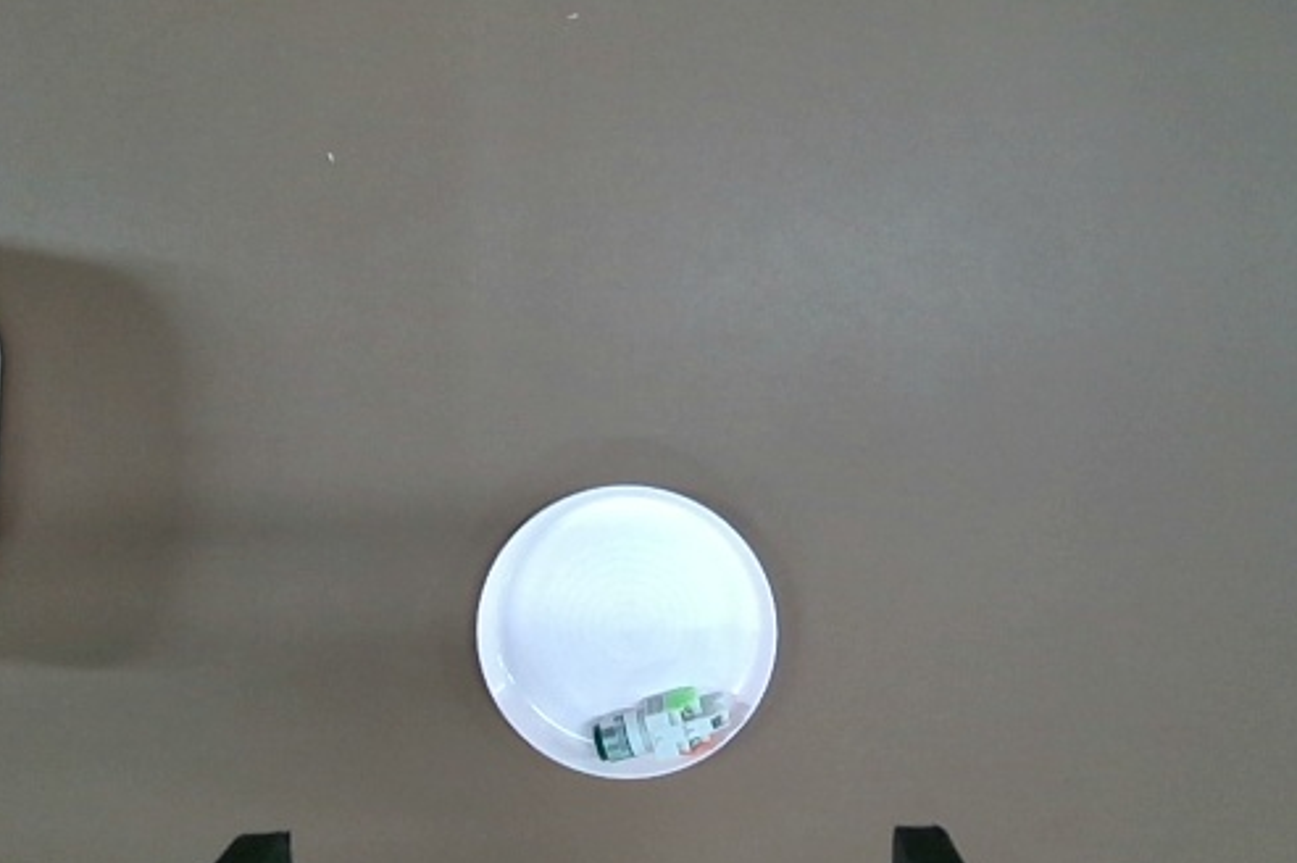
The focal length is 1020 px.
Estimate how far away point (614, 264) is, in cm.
61.9
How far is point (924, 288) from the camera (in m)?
0.619
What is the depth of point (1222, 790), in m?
0.651
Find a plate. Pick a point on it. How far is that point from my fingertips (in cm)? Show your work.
Where the fingertips would meet: at (593, 851), depth ≈ 16.4 cm
Plate: at (622, 595), depth ≈ 63.8 cm
Ahead = object depth - fingertip depth = 63.8 - 16.4 = 47.4 cm
Right of the fingertips ≈ -1.3 cm
Down from the fingertips ≈ 1.2 cm
Total distance = √(ahead² + right² + down²) = √(47.4² + (-1.3)² + 1.2²) = 47.4 cm
